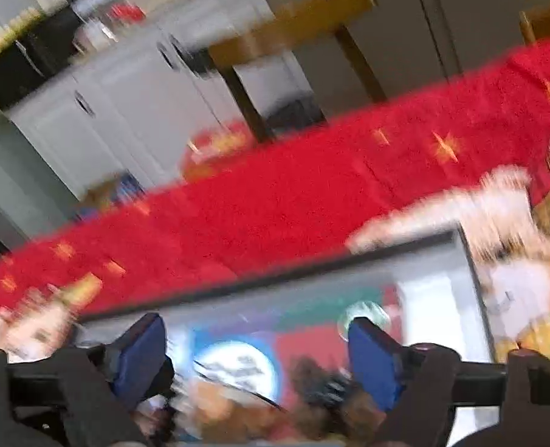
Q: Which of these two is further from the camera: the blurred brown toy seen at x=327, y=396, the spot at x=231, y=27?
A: The farther one is the spot at x=231, y=27.
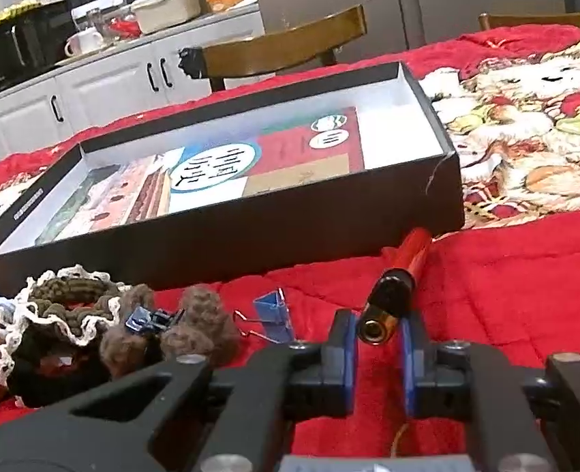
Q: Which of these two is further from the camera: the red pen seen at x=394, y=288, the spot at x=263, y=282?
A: The farther one is the spot at x=263, y=282.
